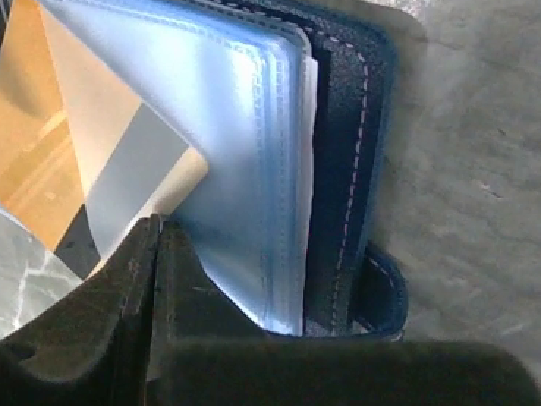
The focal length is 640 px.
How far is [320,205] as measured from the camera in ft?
0.383

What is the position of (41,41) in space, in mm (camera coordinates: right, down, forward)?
(-49, -35, 130)

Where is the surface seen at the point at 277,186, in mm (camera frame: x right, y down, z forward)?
(1, -3, 114)

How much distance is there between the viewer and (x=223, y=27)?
3.97 inches

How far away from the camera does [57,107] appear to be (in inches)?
5.58

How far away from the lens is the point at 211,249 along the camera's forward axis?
0.136 m

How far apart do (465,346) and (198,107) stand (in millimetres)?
85

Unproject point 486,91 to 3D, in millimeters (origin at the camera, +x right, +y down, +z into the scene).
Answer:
(29, -15, 90)

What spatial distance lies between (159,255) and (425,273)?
0.047 meters

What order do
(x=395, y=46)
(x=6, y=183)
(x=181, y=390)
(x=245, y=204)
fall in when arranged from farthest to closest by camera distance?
(x=6, y=183), (x=245, y=204), (x=395, y=46), (x=181, y=390)

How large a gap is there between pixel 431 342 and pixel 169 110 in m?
0.092

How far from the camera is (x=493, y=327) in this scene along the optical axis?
0.115m

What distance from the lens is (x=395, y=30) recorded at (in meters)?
0.093

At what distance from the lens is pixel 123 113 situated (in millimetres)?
128

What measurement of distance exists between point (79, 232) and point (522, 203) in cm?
11.5

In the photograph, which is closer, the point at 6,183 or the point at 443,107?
the point at 443,107

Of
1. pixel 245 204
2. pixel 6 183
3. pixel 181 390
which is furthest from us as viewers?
pixel 6 183

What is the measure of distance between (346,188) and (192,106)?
0.031m

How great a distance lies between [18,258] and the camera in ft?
0.833

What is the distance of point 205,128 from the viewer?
0.116m

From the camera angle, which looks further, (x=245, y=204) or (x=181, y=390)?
(x=245, y=204)

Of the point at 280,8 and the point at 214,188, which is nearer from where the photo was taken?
the point at 280,8

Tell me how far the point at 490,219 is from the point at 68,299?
65 millimetres
